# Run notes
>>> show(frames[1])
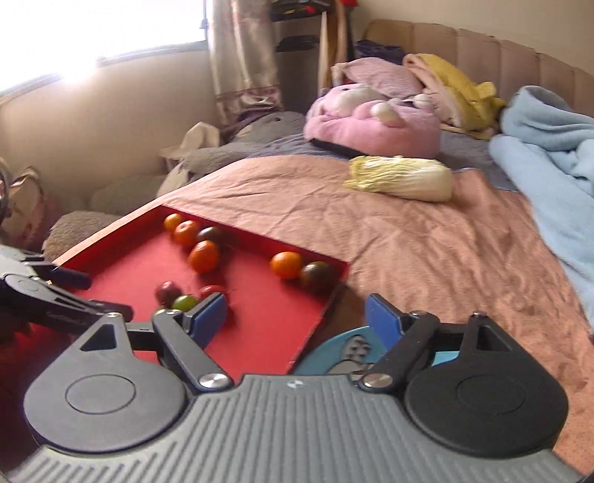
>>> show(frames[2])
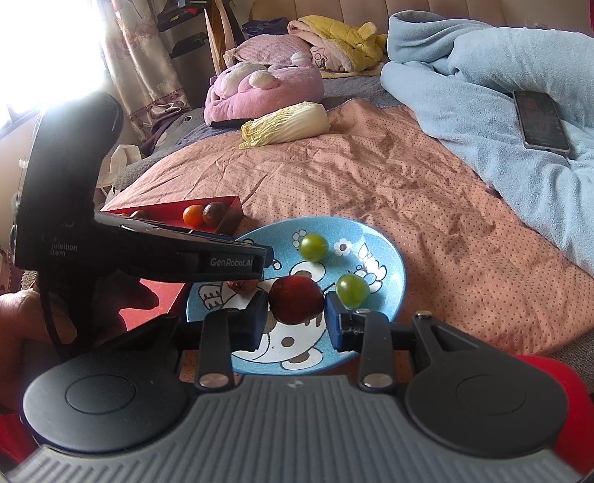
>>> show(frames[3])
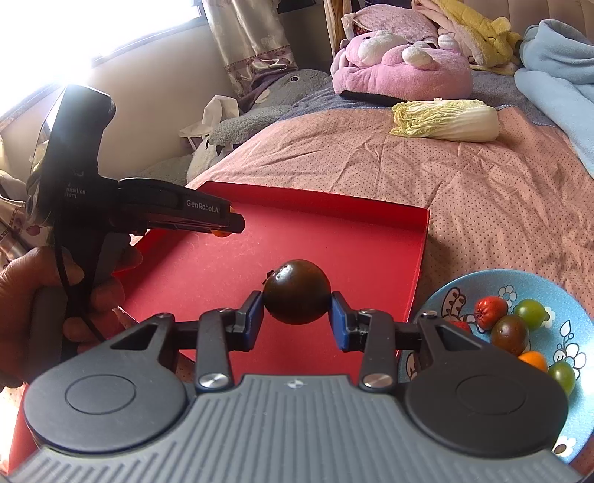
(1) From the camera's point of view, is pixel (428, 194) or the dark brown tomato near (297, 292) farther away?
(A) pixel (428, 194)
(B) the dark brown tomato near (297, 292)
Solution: A
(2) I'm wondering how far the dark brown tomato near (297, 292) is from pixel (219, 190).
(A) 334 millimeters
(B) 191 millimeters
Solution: A
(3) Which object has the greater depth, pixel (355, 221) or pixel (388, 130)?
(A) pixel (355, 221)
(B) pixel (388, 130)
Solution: B
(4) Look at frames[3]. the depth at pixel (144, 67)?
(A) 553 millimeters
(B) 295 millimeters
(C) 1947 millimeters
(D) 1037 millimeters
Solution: D
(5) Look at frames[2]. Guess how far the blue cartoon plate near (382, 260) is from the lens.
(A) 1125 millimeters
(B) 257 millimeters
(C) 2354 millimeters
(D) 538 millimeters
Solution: B
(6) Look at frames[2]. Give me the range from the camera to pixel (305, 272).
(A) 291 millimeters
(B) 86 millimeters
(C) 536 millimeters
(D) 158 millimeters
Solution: A
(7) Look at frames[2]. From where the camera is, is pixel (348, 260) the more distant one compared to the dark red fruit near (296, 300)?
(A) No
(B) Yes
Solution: B
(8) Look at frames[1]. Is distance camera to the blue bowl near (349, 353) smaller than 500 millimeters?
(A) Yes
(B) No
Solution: A
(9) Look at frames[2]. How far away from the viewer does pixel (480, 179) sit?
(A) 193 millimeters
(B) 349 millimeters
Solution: B
